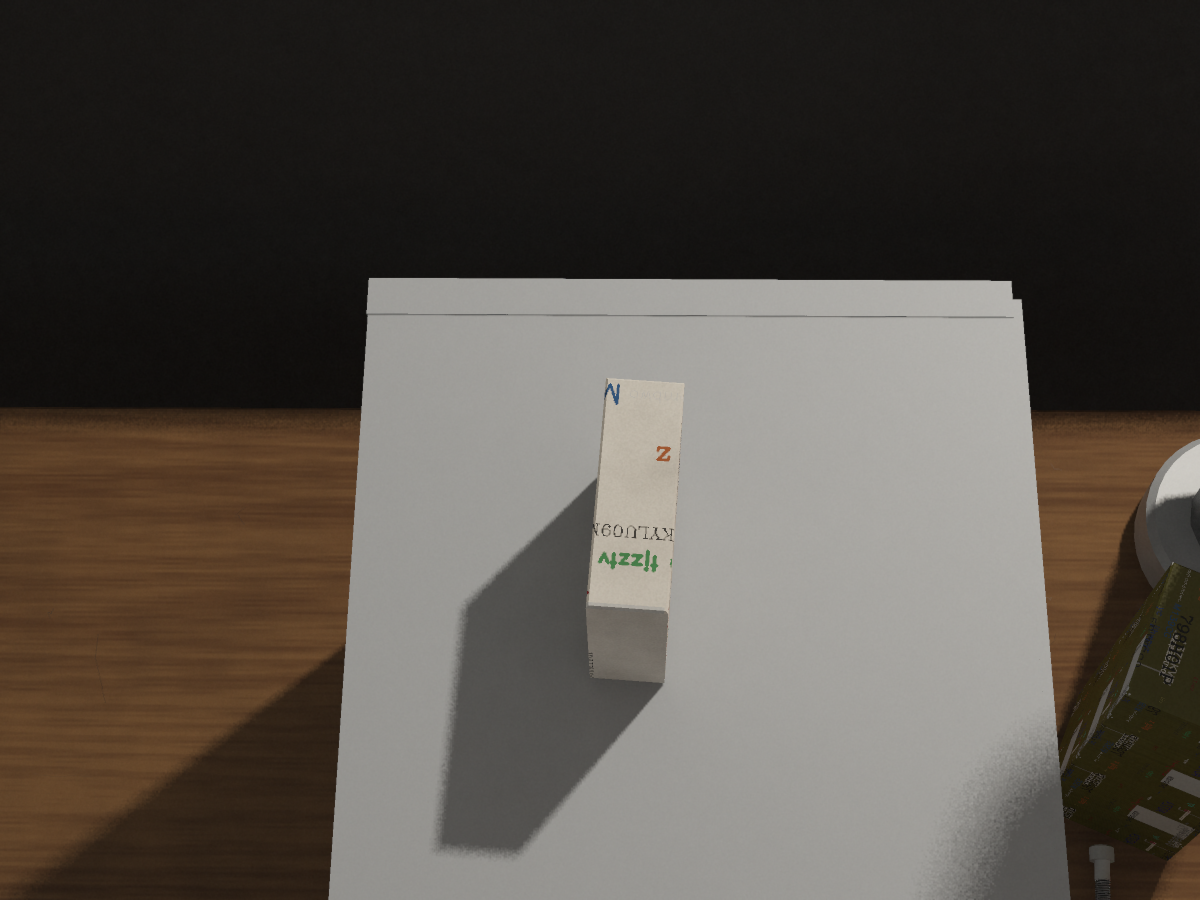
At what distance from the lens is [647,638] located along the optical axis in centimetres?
67.0

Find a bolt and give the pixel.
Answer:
(1102, 869)

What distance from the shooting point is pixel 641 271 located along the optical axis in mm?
1225

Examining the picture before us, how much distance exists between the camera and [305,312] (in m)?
1.279

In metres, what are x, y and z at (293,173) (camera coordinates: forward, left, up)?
(1.124, 0.173, 0.156)

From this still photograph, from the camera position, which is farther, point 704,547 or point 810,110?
point 810,110

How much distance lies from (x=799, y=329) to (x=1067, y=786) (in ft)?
1.108

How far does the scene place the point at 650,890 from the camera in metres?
0.686

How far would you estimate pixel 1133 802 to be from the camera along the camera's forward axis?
3.162ft

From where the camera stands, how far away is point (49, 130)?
108.6 centimetres

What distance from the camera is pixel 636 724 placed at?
2.329 feet

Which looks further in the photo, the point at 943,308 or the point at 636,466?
the point at 943,308

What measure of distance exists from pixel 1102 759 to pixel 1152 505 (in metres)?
0.186

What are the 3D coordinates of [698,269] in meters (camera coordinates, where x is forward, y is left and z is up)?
(1.222, -0.060, 0.111)

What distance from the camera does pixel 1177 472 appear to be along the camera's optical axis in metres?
1.069

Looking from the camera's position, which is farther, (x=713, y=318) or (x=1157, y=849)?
(x=1157, y=849)

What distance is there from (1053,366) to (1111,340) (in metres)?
0.049

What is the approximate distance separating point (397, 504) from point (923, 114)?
0.450 m
